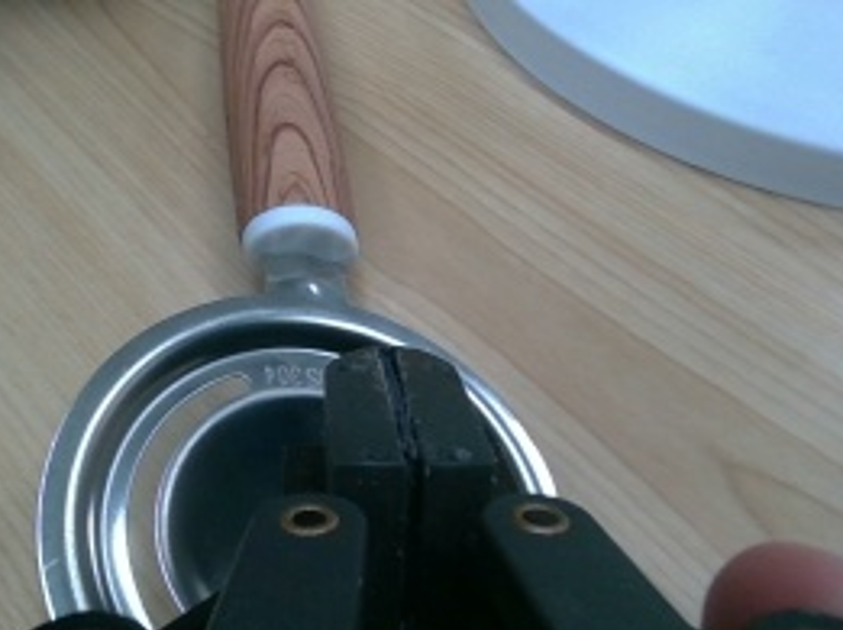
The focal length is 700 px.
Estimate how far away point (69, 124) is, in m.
0.159
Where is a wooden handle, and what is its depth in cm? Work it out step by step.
Pixel: (282, 130)
Edge pixels: (229, 116), (328, 104)
Apparent size = √((328 − 229)² + (116 − 104)²) = 100 px
Actual size ≈ 2.0 cm
Depth = focal length × actual size / apparent size = 700 × 2.0 / 100 = 14.0 cm
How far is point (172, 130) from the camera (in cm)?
15.7
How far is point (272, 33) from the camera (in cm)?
15.0
